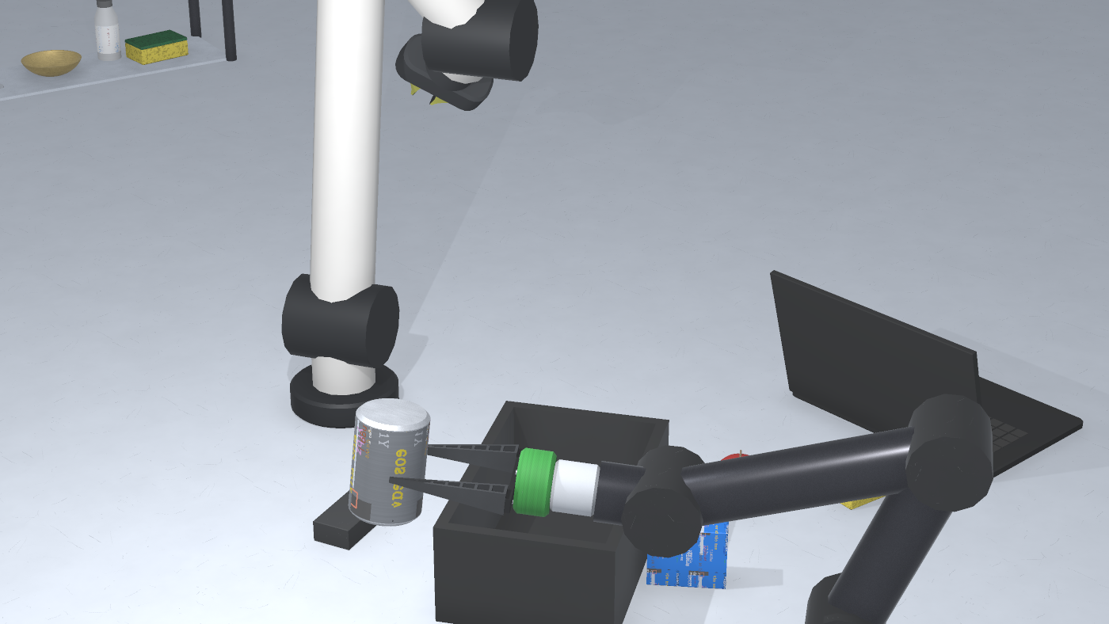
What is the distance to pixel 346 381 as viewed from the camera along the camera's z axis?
2.558 meters

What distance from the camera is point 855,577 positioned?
1.897 meters

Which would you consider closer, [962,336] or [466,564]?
[466,564]

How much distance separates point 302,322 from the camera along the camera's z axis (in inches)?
99.40

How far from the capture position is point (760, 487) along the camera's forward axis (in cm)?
188.4

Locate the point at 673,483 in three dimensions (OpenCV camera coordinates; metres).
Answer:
(0.116, 0.166, 1.907)

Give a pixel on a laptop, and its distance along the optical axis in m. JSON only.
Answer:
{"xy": [897, 372], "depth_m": 2.440}

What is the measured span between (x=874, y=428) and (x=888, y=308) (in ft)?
1.289

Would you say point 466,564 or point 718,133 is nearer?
point 466,564

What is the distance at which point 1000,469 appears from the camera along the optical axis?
8.026 ft

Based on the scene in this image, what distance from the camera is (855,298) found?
292.3 cm

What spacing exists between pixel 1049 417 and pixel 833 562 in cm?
46.3

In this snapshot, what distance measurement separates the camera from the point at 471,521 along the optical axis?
87.23 inches

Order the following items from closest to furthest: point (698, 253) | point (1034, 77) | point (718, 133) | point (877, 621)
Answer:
point (877, 621) → point (698, 253) → point (718, 133) → point (1034, 77)

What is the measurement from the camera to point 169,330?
2.821 metres

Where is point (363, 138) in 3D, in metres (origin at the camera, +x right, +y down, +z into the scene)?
(-0.240, -0.218, 2.466)

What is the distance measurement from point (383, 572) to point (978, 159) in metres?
1.628

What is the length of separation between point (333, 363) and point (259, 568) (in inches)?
14.78
